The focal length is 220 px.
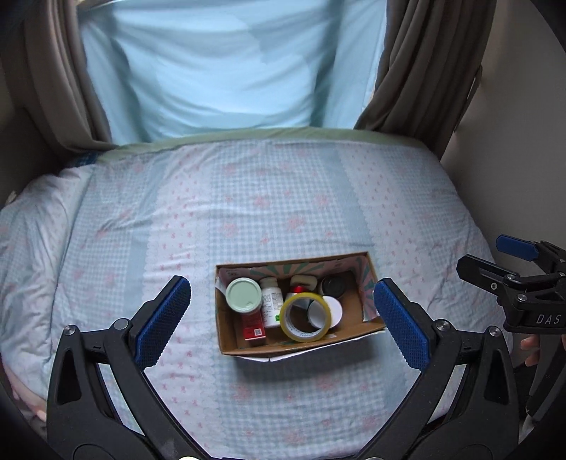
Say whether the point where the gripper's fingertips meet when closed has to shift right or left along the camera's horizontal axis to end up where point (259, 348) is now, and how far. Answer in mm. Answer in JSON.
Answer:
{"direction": "left", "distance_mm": 43}

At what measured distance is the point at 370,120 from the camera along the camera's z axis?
0.848 m

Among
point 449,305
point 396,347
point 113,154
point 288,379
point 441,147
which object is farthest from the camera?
point 441,147

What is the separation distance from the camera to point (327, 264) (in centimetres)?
43.8

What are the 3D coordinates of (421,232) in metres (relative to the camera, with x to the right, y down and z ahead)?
(0.427, 0.048, 0.571)

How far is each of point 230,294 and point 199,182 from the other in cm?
38.4

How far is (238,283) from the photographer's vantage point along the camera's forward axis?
0.397 metres

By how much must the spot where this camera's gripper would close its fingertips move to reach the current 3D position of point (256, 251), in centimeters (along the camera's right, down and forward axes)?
(-6.3, 4.8, 39.3)

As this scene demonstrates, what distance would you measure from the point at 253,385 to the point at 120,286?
16.17 inches

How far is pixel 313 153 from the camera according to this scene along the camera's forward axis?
2.362 ft

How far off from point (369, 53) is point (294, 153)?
60.9 cm

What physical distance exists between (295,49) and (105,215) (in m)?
0.939

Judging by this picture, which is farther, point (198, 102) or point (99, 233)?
point (198, 102)

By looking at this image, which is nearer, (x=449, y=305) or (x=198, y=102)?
(x=449, y=305)

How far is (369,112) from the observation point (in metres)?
0.815

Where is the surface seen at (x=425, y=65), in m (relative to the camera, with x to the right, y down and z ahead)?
(0.539, -0.573, 0.535)

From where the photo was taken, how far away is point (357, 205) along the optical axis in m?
0.612

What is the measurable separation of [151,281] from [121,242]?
0.551 ft

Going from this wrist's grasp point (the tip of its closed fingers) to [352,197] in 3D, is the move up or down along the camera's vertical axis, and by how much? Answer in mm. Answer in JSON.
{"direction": "up", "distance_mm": 93}

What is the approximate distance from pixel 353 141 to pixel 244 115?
1.758 ft

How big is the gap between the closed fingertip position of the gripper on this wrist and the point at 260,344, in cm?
36.0

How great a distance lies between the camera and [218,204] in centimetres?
59.0

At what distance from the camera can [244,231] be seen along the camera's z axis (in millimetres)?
548

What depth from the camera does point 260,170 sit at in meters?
0.662

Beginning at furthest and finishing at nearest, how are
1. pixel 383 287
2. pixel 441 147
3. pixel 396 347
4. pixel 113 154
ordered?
pixel 441 147
pixel 113 154
pixel 396 347
pixel 383 287

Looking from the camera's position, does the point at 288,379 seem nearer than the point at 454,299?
Yes

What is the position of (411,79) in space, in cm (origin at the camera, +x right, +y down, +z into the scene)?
(48.9, -52.3, 59.4)
